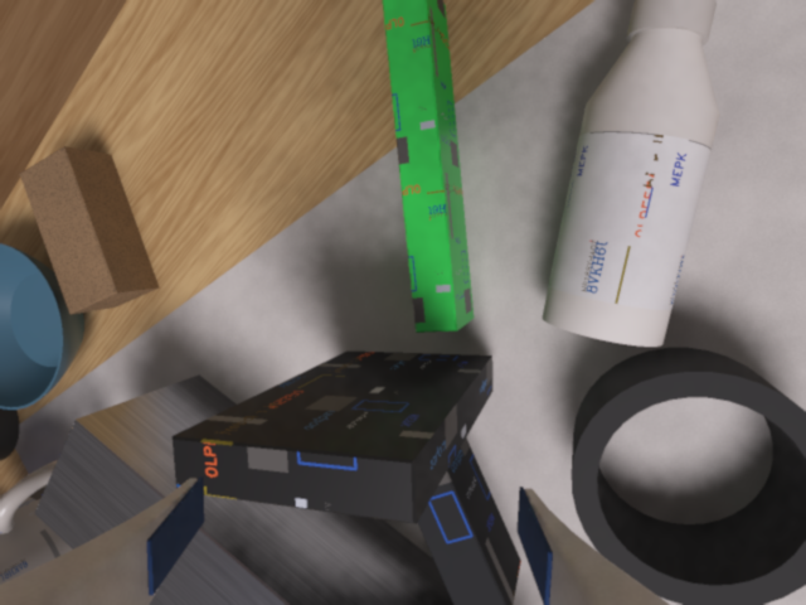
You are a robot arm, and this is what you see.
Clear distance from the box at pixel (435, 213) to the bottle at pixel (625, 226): 0.036 m
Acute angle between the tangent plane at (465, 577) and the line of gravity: 90°
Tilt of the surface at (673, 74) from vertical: 63°
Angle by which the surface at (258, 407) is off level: 90°
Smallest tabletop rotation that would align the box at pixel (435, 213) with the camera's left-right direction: 84°
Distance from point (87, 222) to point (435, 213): 0.207 m
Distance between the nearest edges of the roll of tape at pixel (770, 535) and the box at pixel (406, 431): 0.042 m
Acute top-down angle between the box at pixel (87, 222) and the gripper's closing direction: 67°
